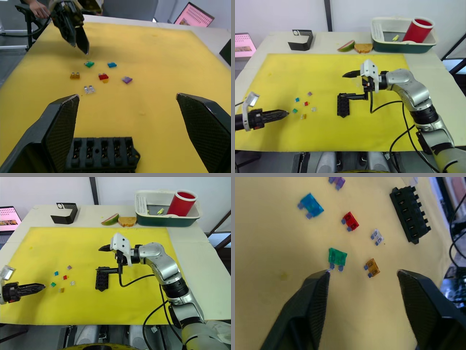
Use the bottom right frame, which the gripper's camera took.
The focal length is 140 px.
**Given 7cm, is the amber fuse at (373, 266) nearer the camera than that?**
No.

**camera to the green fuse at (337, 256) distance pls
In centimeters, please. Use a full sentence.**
Relative to the camera, the green fuse at (337, 256) sits at a depth of 12.8cm.

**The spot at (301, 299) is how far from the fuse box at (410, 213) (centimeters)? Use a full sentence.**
Measured in 3D, the distance from the fuse box at (410, 213) to the spot at (301, 299) is 24.2cm.

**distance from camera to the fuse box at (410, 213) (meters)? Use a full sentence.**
The z-distance from the camera to the fuse box at (410, 213) is 0.244m.

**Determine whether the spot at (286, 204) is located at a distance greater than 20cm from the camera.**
No.

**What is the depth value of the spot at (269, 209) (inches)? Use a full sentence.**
The spot at (269, 209) has a depth from the camera of 4.2in.

